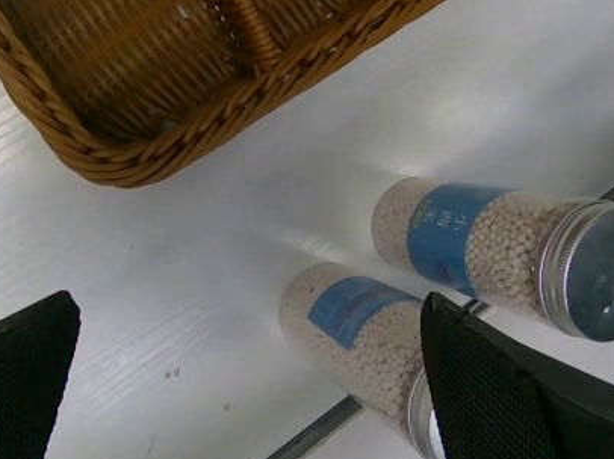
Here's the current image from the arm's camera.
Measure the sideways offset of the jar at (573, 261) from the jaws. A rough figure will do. Laterally, the jar at (573, 261) lies away from the gripper tips by 12 cm to the right.
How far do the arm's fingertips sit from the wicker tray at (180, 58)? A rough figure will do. Measured at the fingertips, my distance to the wicker tray at (180, 58) is 19 cm.
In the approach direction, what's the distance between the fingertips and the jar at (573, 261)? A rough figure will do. The gripper's remaining advance to be level with the jar at (573, 261) is 6 cm.
